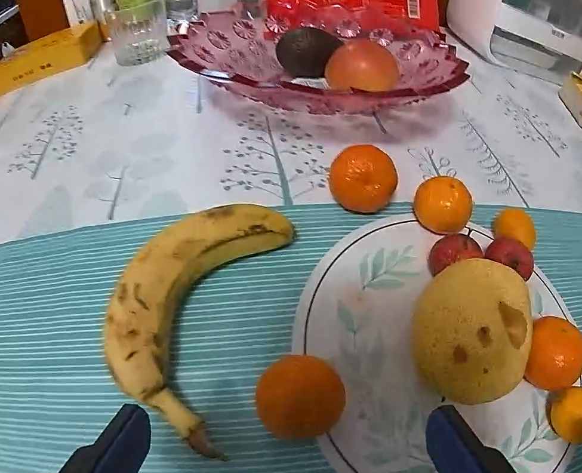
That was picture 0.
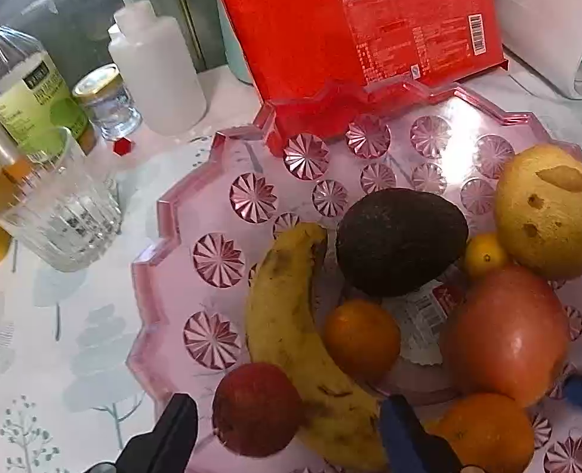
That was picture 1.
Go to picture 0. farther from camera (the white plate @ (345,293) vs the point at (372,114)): point at (372,114)
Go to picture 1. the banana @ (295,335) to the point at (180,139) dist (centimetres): 23.5
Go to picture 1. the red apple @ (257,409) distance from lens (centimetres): 11.4
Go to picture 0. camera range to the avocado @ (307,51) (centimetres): 34.1
